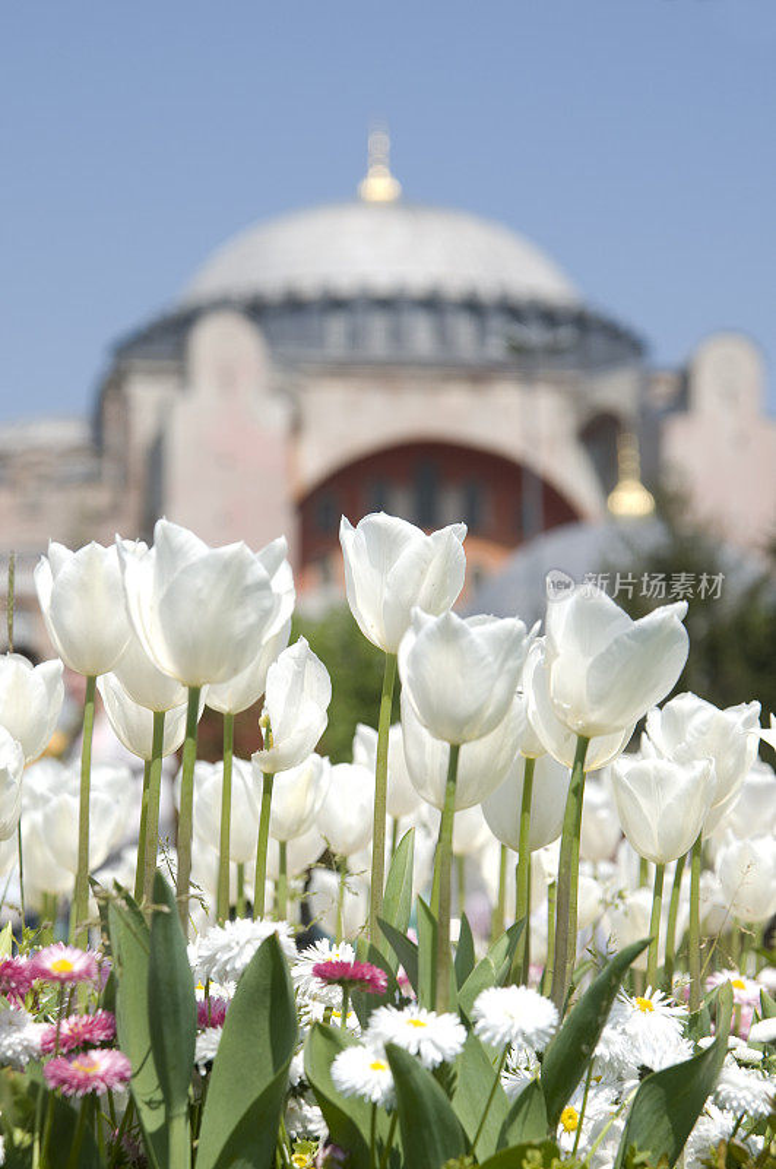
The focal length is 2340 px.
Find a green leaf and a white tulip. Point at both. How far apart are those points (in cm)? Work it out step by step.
Green leaf: at (171, 1001), depth ≈ 107.2 cm
White tulip: at (271, 642), depth ≈ 125.2 cm
Offset in the image plane ≈ 16.5 cm
Depth offset = 125.2 - 107.2 = 18.0 cm
Total distance = sqrt(offset in the image plane^2 + depth offset^2) = sqrt(16.5^2 + 18.0^2) = 24.4 cm
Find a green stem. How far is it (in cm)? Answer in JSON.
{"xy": [380, 797], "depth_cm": 126.4}
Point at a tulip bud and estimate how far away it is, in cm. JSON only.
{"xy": [399, 573], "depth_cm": 126.2}
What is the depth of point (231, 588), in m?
1.168
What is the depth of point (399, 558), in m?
1.266
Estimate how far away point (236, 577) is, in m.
1.167
